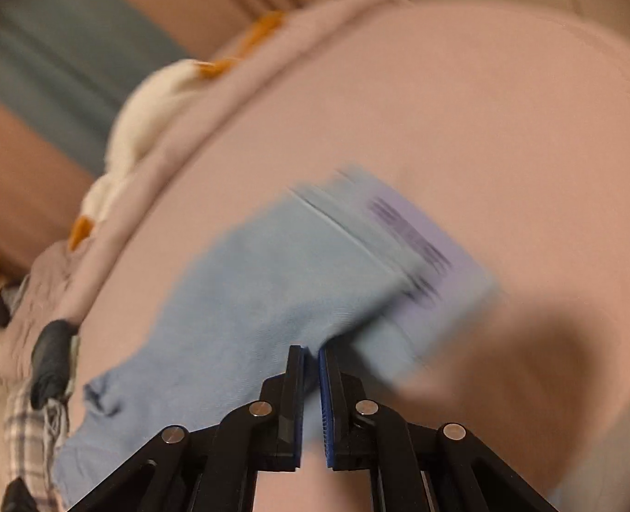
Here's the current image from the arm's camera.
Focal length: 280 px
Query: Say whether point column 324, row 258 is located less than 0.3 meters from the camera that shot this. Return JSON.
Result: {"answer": true}
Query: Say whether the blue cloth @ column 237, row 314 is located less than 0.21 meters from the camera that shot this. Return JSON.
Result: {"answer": true}
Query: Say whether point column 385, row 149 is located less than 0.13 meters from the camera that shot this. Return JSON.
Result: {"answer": false}
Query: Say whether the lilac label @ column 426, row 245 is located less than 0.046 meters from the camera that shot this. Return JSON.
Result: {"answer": false}
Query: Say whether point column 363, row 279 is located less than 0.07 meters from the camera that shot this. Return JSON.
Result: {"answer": false}
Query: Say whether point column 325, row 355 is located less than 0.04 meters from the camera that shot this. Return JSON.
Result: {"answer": false}
